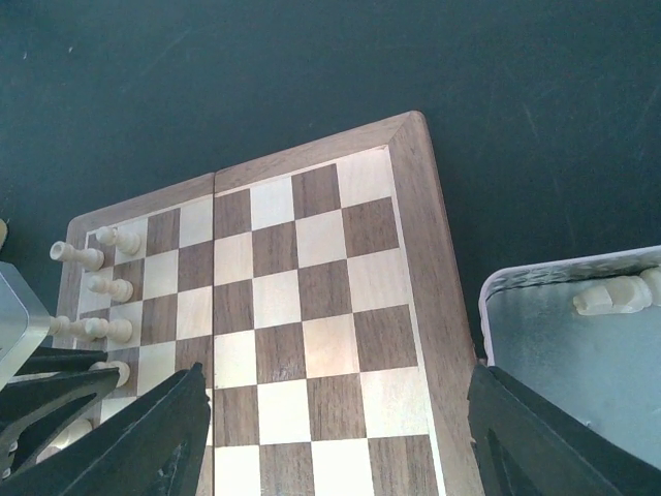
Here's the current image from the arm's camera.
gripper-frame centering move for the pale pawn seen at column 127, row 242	left: 14.4 centimetres, down: 4.6 centimetres
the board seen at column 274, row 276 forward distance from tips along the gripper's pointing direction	13.5 centimetres
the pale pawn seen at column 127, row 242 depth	27.9 centimetres
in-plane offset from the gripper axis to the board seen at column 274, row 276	left: 3.6 centimetres, down: 4.7 centimetres
